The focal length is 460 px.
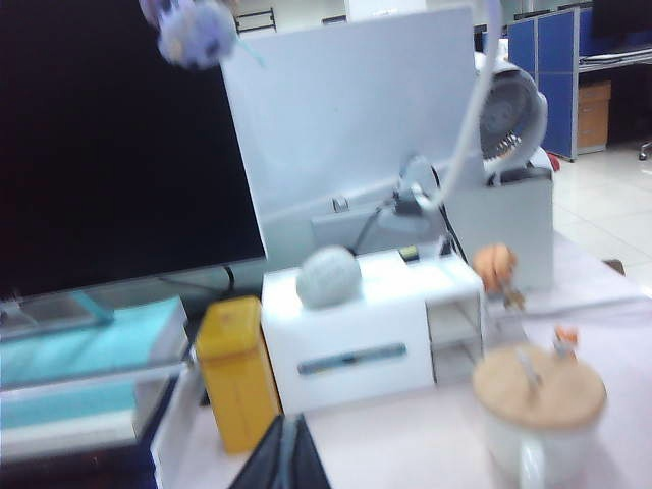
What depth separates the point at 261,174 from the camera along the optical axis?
0.690 m

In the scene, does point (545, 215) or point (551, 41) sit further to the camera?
point (551, 41)

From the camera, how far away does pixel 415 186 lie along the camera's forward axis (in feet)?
1.953

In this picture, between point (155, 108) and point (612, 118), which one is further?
point (612, 118)

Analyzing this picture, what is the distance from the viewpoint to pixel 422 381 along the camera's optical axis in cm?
52.3

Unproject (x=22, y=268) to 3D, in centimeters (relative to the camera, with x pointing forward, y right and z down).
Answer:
(47.4, -31.4, 2.6)

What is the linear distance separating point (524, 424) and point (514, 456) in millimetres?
40

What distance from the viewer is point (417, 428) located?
47.7 cm

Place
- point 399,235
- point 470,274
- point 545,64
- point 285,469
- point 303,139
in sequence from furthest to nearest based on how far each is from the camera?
point 545,64
point 303,139
point 399,235
point 470,274
point 285,469

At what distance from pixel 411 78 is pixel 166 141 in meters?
0.415

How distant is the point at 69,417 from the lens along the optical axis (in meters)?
0.459

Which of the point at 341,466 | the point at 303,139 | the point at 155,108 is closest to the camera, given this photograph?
the point at 155,108

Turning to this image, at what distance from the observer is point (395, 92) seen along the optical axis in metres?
0.703

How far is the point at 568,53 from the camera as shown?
403.0cm

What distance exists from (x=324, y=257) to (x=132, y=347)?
0.775ft

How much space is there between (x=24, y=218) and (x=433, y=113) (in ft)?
1.853

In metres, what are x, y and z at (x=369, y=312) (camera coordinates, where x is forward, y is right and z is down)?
(0.483, 0.039, 0.072)

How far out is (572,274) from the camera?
0.724 metres

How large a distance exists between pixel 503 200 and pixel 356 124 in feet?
0.794

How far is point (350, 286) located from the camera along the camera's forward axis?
49.0cm

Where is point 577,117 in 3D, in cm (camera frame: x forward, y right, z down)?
(420.4, 221.3, -113.2)

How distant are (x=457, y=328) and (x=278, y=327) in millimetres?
195

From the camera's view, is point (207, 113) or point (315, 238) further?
point (315, 238)
